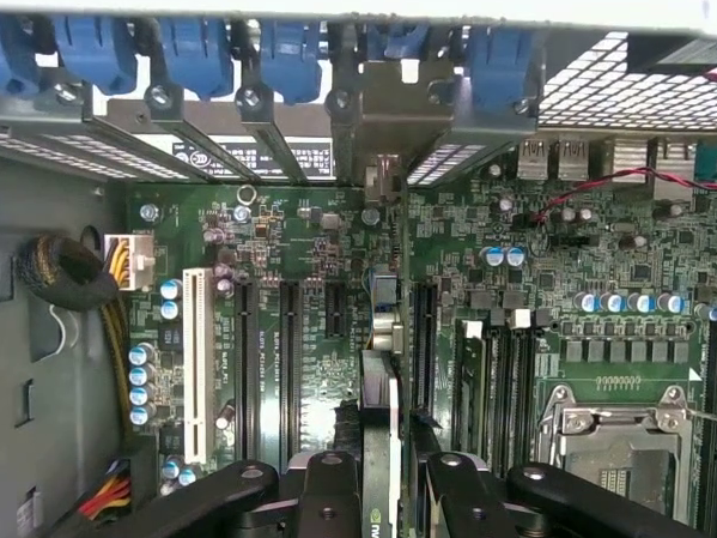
### What is the depth value of the gpu near <382, 403>? A rough figure will do.
The gpu near <382, 403> appears at a camera distance of 14cm.

### From the camera's point of view, is the point at <328, 71> or the motherboard near <553, 259> farther away?
Out of the motherboard near <553, 259> and the point at <328, 71>, the one further from the camera is the motherboard near <553, 259>.

### How much is the distance from the point at <594, 62> to the gpu near <382, 403>? A rough figure will do.
A straight line from the point at <594, 62> to the gpu near <382, 403> would be 11cm long.

